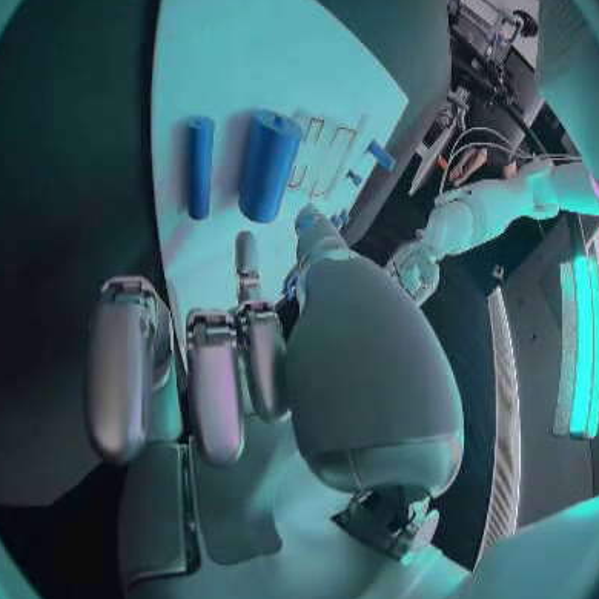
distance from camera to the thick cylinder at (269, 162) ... 116 millimeters
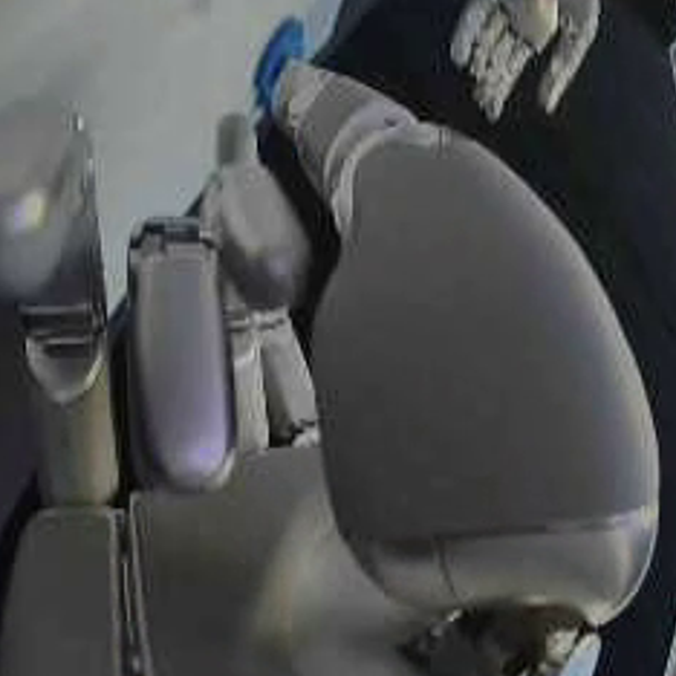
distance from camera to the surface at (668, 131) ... 1559 millimeters
